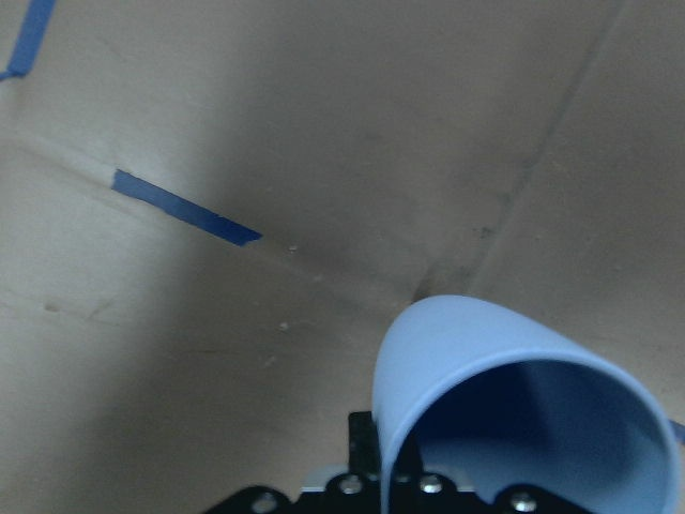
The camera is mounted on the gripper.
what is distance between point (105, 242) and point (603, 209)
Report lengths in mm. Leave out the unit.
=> 246
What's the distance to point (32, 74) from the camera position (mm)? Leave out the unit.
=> 223
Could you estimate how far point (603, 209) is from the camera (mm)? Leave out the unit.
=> 248
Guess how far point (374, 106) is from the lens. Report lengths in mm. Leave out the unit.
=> 233
